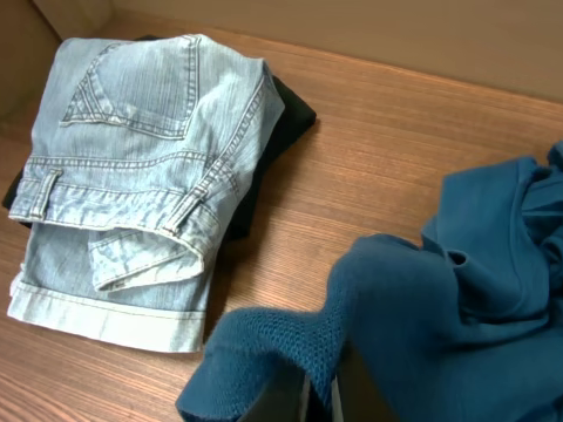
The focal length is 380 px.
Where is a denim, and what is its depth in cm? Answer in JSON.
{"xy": [162, 109], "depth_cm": 37.1}
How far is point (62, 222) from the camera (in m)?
0.341
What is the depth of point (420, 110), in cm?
47.5
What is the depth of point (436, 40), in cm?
46.3
